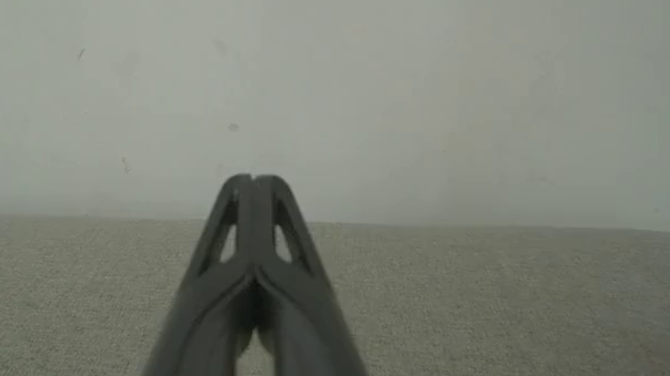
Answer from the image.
Is the surface at [600, 6] nearer the camera than the surface at [49, 375], or is it the reverse? surface at [49, 375]
distance from the surface at [666, 240] to the surface at [600, 6] in cm? Just the number. 21.0
Depth comparison between the surface at [666, 240] and the surface at [116, 349]: which is farther? surface at [666, 240]
From the surface at [599, 7], how far is the surface at [49, 375] in cm? Just the number. 52.2
